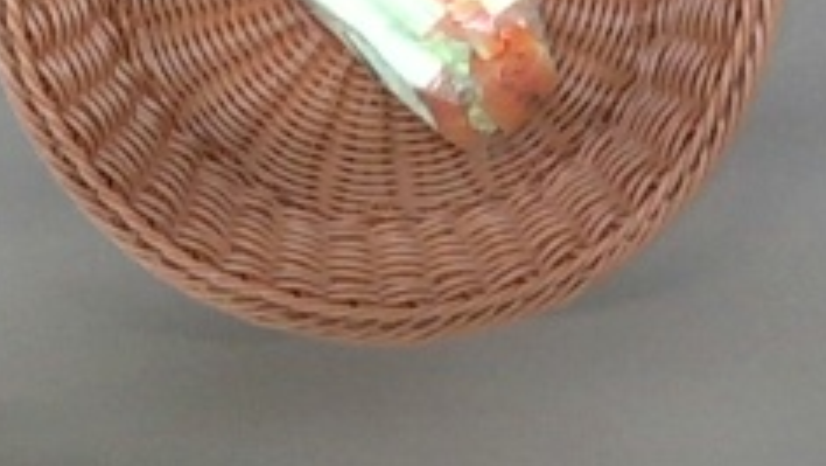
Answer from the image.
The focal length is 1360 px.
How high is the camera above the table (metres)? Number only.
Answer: 0.549
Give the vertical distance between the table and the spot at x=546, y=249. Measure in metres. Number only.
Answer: 0.046
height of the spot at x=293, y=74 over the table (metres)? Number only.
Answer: 0.020
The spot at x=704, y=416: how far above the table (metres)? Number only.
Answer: 0.000
